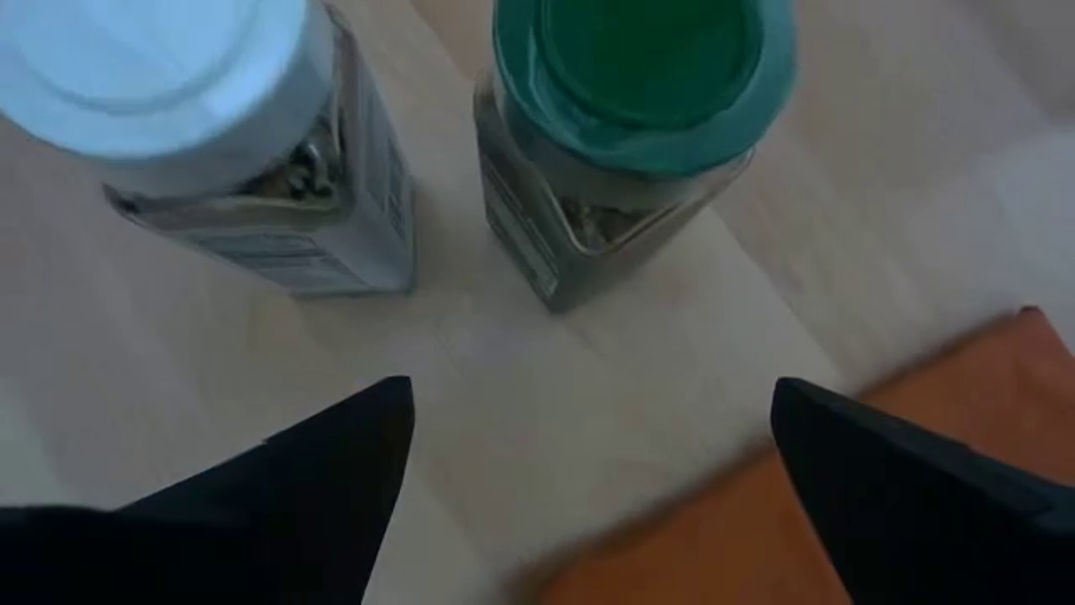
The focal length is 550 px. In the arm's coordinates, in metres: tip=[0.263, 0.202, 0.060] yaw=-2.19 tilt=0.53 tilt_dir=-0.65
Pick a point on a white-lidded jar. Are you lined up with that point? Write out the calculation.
White-lidded jar: pixel (185, 116)
Going straight down, the gripper lands at: (570, 396)
Offset right in the picture ≈ -0.057 m
Offset up in the picture ≈ 0.035 m
Picture right, in the arm's axes = (cos(yaw), sin(yaw)) = (cos(-2.19), sin(-2.19)) = (-0.580, -0.814)
Picture up, in the arm's axes = (-sin(yaw), cos(yaw)) = (0.814, -0.580)
Move = offset right × picture right + offset up × picture up = -0.057 × (-0.580, -0.814) + 0.035 × (0.814, -0.580) = (0.062, 0.026) m
Goal = tip + move = (0.263, 0.202) + (0.062, 0.026) = (0.325, 0.228) m
Distance to move = √(0.062² + 0.026²) = 0.067 m
Lined up (within 0.02 m)? 0.067 ≥ 0.02, so no
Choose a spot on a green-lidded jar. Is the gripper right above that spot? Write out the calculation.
Green-lidded jar: pixel (630, 125)
Going straight down, the gripper lands at: (570, 396)
Offset right in the picture ≈ 0.000 m
Offset up in the picture ≈ 0.036 m
Picture right, in the arm's axes = (cos(yaw), sin(yaw)) = (cos(-2.19), sin(-2.19)) = (-0.580, -0.814)
Picture up, in the arm's axes = (-sin(yaw), cos(yaw)) = (0.814, -0.580)
Move = offset right × picture right + offset up × picture up = 0.000 × (-0.580, -0.814) + 0.036 × (0.814, -0.580) = (0.029, -0.021) m
Goal = tip + move = (0.263, 0.202) + (0.029, -0.021) = (0.292, 0.181) m
Distance to move = √(0.029² + (-0.021)²) = 0.036 m
Lined up (within 0.02 m)? 0.036 ≥ 0.02, so no
